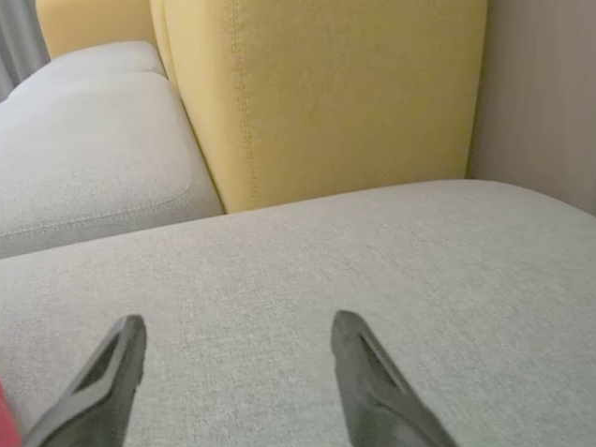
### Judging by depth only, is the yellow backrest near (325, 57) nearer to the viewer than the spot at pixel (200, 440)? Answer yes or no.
no

